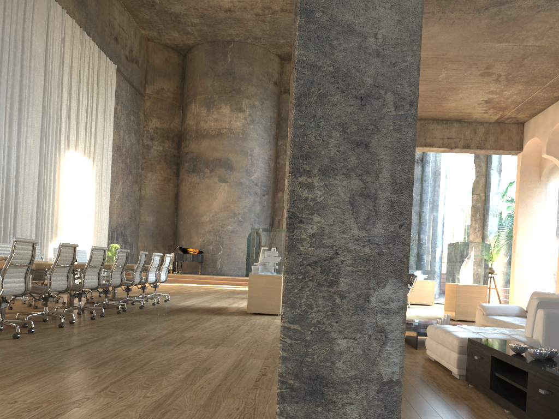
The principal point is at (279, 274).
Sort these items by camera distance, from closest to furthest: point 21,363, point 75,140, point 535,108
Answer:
1. point 21,363
2. point 535,108
3. point 75,140

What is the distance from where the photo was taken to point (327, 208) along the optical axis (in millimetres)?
1718

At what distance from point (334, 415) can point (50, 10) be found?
1678cm

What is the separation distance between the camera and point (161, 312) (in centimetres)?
803

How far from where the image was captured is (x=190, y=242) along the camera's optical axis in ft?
77.0

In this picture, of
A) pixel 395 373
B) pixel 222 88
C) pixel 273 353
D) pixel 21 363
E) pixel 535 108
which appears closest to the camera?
pixel 395 373

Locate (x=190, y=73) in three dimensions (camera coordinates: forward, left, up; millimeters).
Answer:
(23846, 4437, 9995)

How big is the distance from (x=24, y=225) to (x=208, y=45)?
1402cm

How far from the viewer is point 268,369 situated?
4007mm

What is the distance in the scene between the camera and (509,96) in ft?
25.8

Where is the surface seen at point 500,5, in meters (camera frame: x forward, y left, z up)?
(5.24, -2.41, 2.94)

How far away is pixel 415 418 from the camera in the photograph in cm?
286

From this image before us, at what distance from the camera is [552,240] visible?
90.6ft

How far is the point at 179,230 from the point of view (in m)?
24.3

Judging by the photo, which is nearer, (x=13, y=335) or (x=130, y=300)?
(x=13, y=335)

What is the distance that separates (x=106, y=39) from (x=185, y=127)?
5.99 meters

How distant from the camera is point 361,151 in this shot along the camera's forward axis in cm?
171

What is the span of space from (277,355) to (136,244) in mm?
19993

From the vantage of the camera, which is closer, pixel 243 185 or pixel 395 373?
pixel 395 373

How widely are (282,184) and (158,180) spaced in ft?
20.5

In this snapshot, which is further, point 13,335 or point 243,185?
point 243,185

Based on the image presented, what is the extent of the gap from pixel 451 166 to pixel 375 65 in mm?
17436

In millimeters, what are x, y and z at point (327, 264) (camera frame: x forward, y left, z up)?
(1720, -171, 34)
